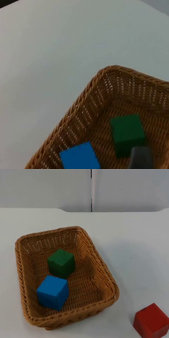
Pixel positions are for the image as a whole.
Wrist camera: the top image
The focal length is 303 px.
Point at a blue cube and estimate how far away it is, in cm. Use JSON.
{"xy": [80, 166], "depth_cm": 45.0}
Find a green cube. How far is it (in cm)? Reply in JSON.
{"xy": [127, 134], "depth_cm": 48.8}
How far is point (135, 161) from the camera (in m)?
0.099
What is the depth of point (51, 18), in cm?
80.9
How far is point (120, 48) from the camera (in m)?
0.724
